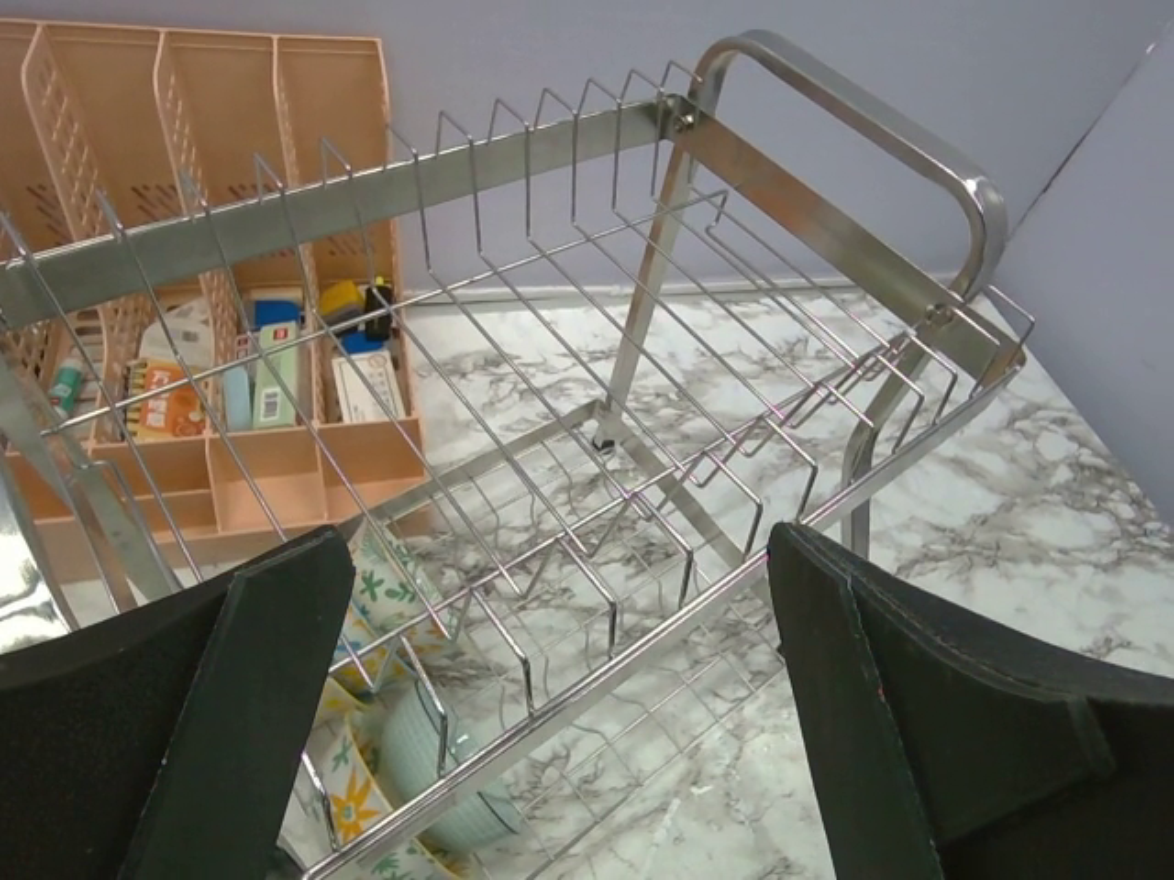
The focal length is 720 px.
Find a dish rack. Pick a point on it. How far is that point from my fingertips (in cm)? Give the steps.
Where the fingertips would meet: pixel (558, 539), depth ≈ 14.9 cm
Dish rack: pixel (626, 462), depth ≈ 71.4 cm
Forward = object depth - fingertip depth = 71.4 - 14.9 = 56.5 cm
Right of the fingertips ≈ 3.9 cm
Down from the fingertips ≈ -0.5 cm
Straight-line distance = √(forward² + right² + down²) = √(56.5² + 3.9² + (-0.5)²) = 56.6 cm
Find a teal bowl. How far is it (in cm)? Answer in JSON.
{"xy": [487, 816], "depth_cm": 40.8}
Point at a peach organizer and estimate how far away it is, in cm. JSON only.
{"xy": [206, 114], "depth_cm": 60.6}
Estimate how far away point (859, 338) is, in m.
0.892
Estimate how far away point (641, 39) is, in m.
0.657
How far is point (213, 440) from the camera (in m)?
0.556
